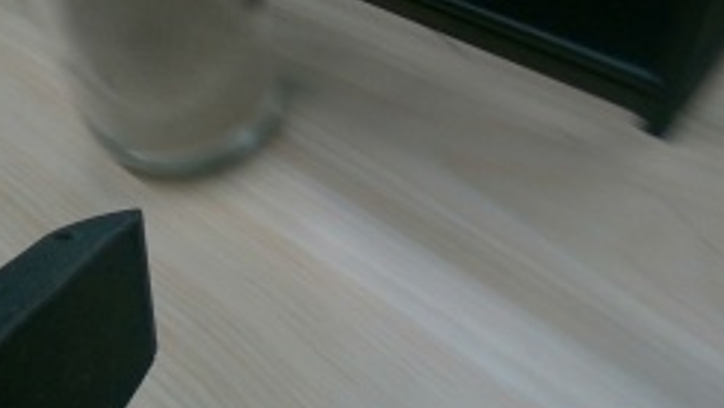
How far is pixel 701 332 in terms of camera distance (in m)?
0.207

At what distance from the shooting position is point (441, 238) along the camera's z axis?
24.0 cm

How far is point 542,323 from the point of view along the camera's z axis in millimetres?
213

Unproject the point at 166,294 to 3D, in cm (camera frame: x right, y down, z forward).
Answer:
(-6.8, 3.2, 23.2)

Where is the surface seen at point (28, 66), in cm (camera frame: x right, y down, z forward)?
(-17.7, -7.3, 34.9)

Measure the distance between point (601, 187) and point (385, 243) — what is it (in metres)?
0.090

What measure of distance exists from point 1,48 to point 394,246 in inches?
10.41

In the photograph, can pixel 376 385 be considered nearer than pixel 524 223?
Yes

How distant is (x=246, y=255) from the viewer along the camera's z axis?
0.794ft

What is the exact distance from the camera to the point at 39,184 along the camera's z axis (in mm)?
286

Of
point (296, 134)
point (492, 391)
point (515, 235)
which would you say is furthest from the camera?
point (296, 134)

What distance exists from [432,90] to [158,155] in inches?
4.99

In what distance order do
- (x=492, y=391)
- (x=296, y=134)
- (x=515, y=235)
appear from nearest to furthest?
(x=492, y=391) → (x=515, y=235) → (x=296, y=134)

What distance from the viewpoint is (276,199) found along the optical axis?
26.0cm

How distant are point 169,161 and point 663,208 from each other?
201mm

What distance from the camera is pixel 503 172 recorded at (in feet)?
0.855

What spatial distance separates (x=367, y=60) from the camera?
0.322 metres

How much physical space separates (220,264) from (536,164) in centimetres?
13.2

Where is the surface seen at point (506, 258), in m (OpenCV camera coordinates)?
(0.053, 0.020, 0.231)

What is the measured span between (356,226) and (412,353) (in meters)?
0.058

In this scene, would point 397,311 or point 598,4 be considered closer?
point 397,311

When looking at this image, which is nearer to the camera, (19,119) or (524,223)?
(524,223)

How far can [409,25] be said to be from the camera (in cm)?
34.3
